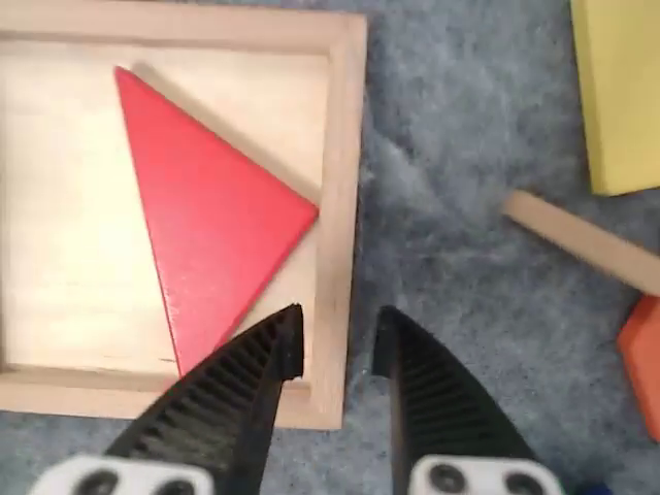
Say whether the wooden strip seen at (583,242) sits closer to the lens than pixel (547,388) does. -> yes
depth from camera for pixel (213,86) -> 13.9 centimetres
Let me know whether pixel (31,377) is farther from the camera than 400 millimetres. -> no
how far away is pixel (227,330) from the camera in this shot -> 14.6 centimetres
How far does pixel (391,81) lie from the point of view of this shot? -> 13.9 centimetres
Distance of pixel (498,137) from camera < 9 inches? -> yes
